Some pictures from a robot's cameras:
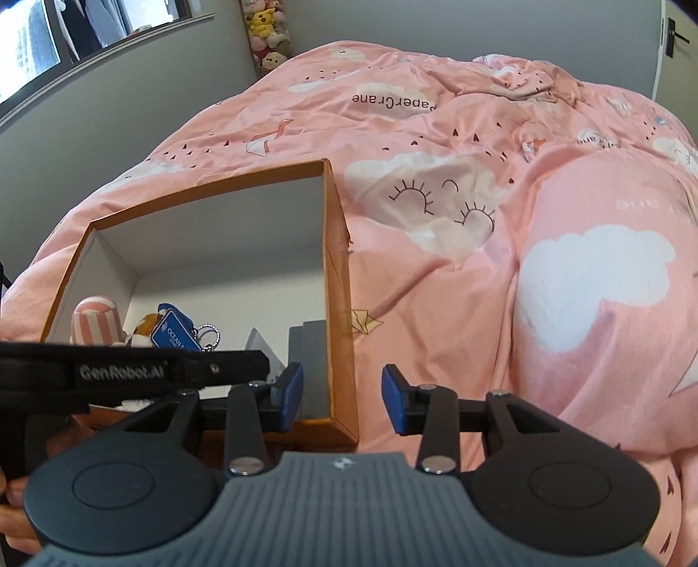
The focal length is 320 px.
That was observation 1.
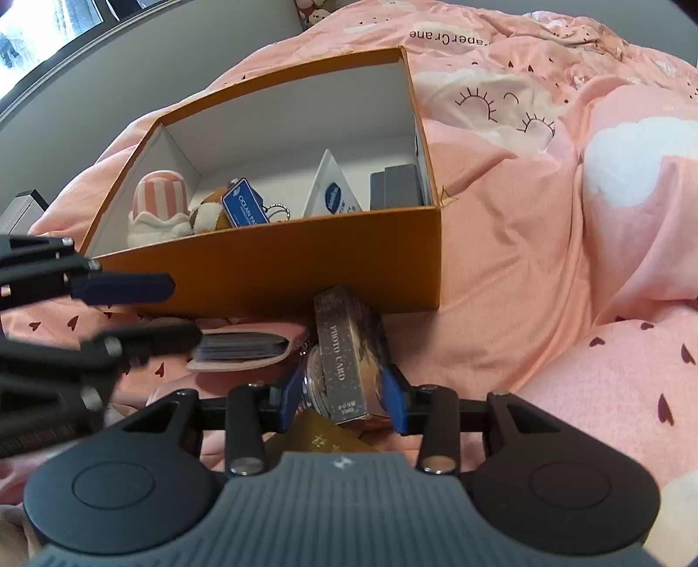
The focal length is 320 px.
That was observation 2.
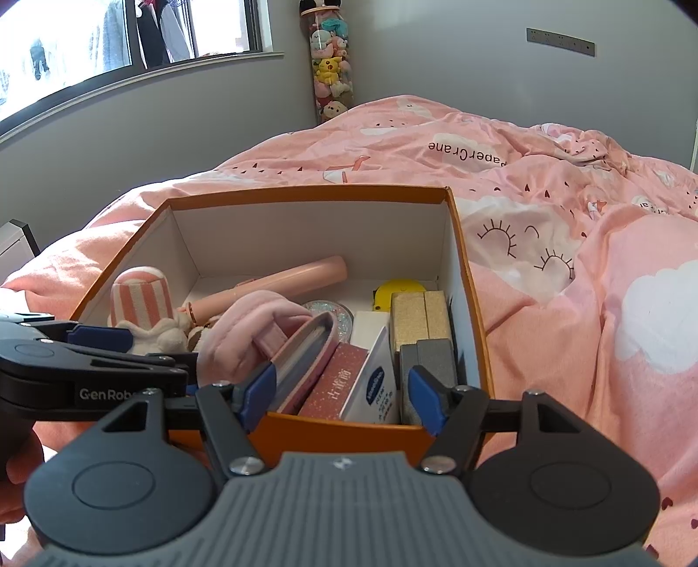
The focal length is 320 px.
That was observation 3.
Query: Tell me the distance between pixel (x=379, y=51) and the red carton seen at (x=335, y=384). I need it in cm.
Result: Roughly 231.8 cm.
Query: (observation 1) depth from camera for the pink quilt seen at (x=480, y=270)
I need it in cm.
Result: About 31.6 cm.
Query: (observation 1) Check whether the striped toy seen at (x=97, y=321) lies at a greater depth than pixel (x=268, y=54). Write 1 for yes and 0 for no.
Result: 0
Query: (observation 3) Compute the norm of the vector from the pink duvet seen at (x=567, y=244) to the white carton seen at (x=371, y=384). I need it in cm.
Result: Straight line: 35.2 cm.
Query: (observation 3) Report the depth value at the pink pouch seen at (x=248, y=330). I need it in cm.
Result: 17.2 cm or so.
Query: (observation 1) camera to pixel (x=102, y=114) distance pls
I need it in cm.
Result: Approximately 103.1 cm.
